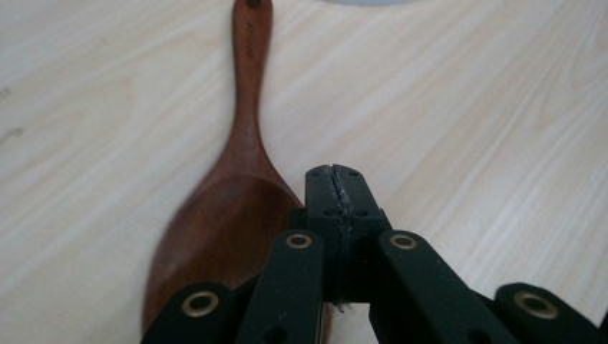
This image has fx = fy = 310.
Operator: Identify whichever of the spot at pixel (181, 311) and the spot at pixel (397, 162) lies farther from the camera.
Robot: The spot at pixel (397, 162).
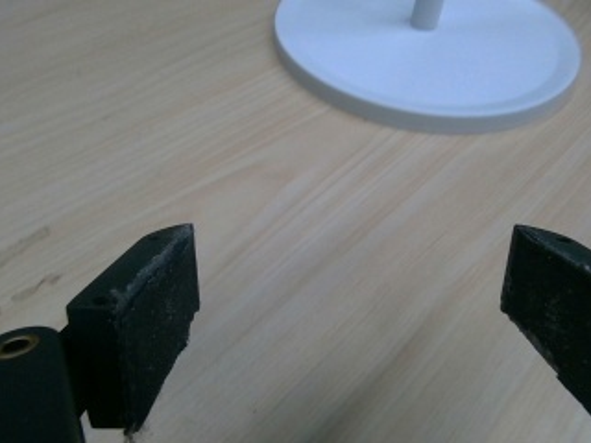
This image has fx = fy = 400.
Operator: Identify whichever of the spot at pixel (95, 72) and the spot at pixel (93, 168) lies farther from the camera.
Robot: The spot at pixel (95, 72).
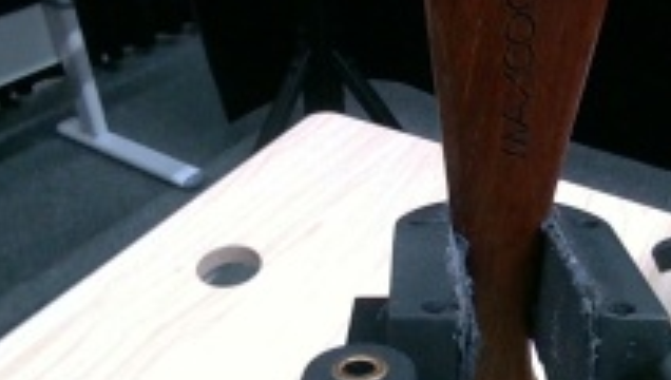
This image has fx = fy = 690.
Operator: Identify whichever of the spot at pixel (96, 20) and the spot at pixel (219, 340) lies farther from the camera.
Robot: The spot at pixel (96, 20).
